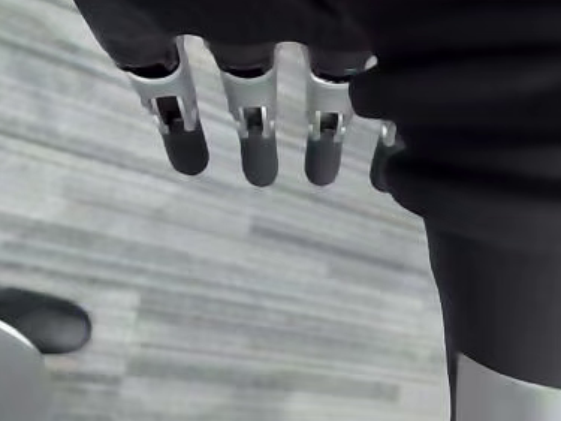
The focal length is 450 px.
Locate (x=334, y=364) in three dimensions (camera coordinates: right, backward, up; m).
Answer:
(0.094, -0.746, -0.266)

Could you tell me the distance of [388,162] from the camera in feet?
0.24

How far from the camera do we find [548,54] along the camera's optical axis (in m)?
0.05

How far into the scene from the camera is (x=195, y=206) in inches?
26.80

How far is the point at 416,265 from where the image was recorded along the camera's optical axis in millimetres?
838

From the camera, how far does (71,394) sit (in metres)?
0.59

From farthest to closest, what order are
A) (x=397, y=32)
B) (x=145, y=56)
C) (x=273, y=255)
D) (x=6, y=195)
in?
1. (x=273, y=255)
2. (x=6, y=195)
3. (x=145, y=56)
4. (x=397, y=32)

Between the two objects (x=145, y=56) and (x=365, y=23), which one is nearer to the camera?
(x=365, y=23)

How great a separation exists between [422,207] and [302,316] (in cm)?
68.8

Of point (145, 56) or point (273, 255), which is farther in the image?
point (273, 255)

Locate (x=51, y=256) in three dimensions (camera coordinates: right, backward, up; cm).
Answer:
(-30.0, -60.3, -6.3)

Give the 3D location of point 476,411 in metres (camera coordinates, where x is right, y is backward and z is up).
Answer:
(0.031, -0.067, -0.032)

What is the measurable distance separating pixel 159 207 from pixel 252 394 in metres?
0.32

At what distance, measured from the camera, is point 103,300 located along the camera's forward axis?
61.8cm

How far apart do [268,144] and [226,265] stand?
0.52 metres

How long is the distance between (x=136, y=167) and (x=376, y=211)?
41.1cm

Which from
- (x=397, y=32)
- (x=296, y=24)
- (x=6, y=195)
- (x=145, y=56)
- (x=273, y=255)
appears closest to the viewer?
(x=397, y=32)

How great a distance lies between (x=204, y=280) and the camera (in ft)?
2.21

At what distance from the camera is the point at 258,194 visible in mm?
722

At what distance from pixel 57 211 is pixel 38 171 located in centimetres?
5.5

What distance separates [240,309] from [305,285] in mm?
120

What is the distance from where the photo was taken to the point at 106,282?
24.55 inches

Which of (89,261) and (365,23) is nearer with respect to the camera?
(365,23)
